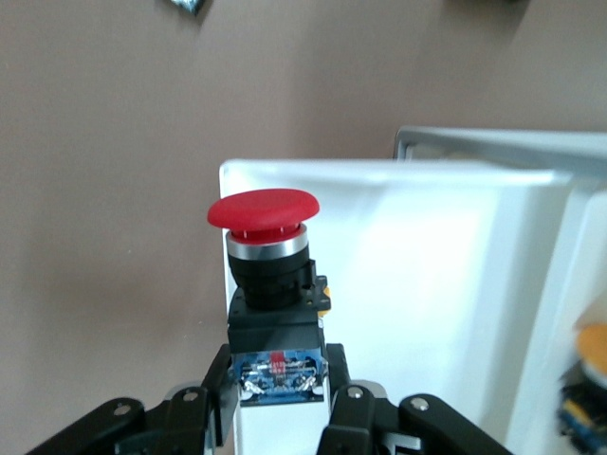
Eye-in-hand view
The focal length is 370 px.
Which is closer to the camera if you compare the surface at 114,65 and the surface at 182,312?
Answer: Pretty sure it's the surface at 114,65.
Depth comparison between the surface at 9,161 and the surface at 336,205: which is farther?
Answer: The surface at 9,161 sits farther back.
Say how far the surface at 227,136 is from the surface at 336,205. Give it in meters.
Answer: It's about 0.144 m.
